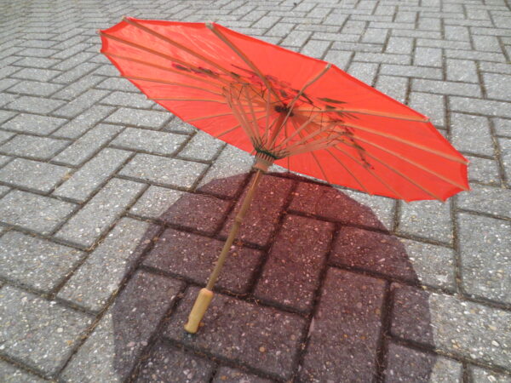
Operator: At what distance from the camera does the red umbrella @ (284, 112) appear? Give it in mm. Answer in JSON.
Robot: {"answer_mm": 683}
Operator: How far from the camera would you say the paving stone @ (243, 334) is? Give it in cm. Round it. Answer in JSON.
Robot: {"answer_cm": 71}
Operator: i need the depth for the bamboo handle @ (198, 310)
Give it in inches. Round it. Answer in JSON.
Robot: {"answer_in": 27}
